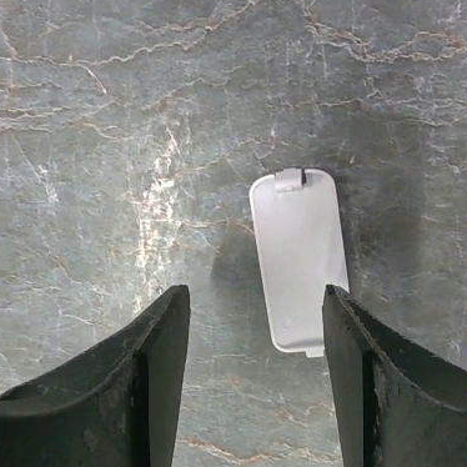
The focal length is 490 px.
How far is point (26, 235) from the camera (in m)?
0.175
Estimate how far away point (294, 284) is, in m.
0.164
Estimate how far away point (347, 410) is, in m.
0.110
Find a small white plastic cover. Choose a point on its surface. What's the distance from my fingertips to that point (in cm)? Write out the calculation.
Where the fingertips would meet: pixel (253, 296), depth: about 14.9 cm
Small white plastic cover: pixel (295, 201), depth: about 15.7 cm
Forward = object depth - fingertip depth = 15.7 - 14.9 = 0.8 cm
Right of the fingertips: about 1.3 cm
Down from the fingertips: about -2.9 cm
Distance = sqrt(forward^2 + right^2 + down^2) = sqrt(0.8^2 + 1.3^2 + (-2.9)^2) = 3.3 cm
